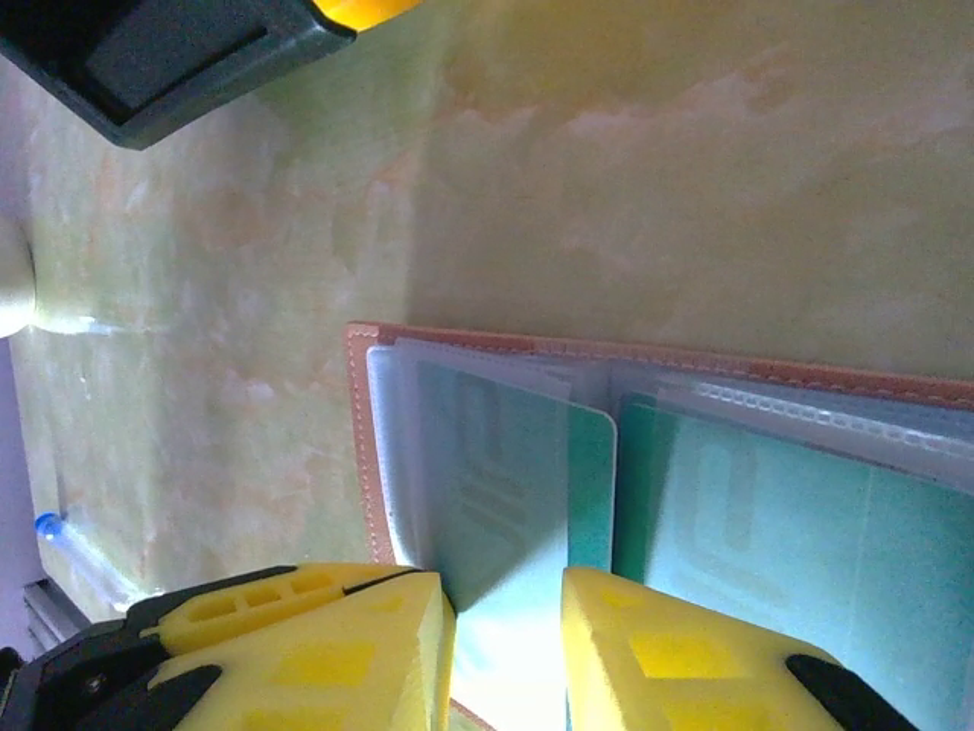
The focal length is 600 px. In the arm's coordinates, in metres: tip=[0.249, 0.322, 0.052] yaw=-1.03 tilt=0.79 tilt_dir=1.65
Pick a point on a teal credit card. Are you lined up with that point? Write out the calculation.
Teal credit card: pixel (843, 555)
Going straight down, the gripper lands at: (585, 550)
Gap right in the image ≈ 0.042 m
Gap up in the image ≈ 0.009 m
Image right, in the arm's axes = (cos(yaw), sin(yaw)) = (cos(-1.03), sin(-1.03)) = (0.515, -0.857)
Image up, in the arm's axes = (-sin(yaw), cos(yaw)) = (0.857, 0.515)
Move = gap right × image right + gap up × image up = 0.042 × (0.515, -0.857) + 0.009 × (0.857, 0.515) = (0.029, -0.031) m
Goal = tip + move = (0.249, 0.322) + (0.029, -0.031) = (0.278, 0.291) m
Distance to move = √(0.029² + (-0.031)²) = 0.042 m
Lined up (within 0.02 m)? 0.042 ≥ 0.02, so no
